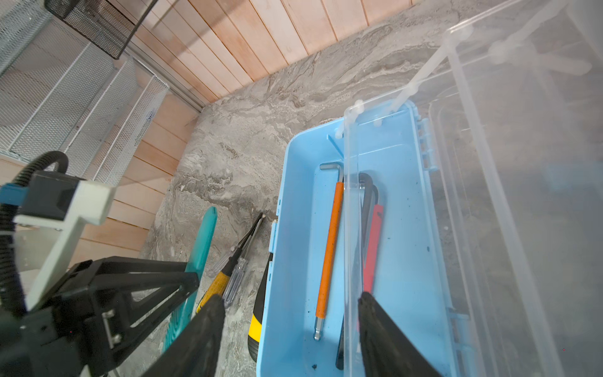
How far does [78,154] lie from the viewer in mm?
535

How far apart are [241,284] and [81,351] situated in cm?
20.5

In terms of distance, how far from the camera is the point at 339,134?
26.0 cm

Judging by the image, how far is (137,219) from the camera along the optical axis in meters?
0.68

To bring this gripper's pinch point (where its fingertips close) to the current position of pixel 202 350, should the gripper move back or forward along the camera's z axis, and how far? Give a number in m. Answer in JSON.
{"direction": "back", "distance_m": 0.022}

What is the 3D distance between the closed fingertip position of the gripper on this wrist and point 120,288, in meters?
0.15

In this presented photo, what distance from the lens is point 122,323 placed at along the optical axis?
16.9cm

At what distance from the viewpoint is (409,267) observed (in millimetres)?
214

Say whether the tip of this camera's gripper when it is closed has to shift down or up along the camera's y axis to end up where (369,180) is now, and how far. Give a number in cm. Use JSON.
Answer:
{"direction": "up", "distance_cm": 5.6}

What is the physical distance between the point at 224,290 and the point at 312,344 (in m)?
0.16

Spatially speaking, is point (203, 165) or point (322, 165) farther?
point (203, 165)

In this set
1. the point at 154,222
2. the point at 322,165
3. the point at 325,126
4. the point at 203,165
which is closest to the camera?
the point at 325,126

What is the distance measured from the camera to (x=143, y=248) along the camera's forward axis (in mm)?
604

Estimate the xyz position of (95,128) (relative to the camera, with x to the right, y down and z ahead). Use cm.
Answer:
(-51.3, -14.3, 56.3)

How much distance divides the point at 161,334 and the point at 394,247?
447mm

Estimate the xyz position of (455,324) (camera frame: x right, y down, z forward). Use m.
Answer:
(0.107, 0.083, 0.134)

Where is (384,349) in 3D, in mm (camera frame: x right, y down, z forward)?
(32, 51, 69)

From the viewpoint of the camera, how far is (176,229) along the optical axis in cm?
52.9

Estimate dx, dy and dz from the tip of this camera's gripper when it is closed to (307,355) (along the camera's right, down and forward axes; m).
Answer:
(0.024, 0.128, 0.140)

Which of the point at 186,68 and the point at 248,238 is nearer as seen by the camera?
the point at 248,238

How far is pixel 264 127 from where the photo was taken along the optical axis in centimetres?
47.9

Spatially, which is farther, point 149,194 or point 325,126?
point 149,194

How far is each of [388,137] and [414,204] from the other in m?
0.08

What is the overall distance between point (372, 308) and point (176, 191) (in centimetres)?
65.1

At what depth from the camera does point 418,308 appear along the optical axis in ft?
0.65

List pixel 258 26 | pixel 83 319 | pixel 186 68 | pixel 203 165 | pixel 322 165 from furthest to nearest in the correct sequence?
pixel 186 68 > pixel 203 165 > pixel 258 26 > pixel 322 165 > pixel 83 319

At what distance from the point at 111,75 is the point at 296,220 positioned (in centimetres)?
68.1
